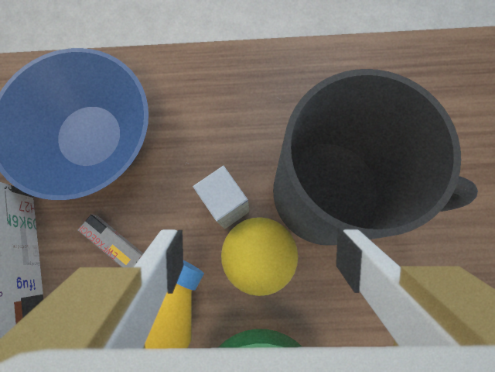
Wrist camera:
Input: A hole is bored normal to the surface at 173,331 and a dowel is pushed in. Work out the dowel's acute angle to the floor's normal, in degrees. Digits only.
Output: 50
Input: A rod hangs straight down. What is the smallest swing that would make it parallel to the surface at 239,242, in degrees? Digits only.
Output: 54
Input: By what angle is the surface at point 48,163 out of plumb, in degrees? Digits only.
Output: 43
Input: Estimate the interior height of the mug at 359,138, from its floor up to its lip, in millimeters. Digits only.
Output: 114
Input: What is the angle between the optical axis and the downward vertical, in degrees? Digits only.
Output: 12
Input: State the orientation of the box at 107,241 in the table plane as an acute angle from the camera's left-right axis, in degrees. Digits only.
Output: 37
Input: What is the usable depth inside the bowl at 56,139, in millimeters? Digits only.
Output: 35
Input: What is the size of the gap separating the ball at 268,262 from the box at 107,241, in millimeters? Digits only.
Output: 63
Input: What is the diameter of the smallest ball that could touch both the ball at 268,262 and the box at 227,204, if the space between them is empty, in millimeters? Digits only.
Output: 6
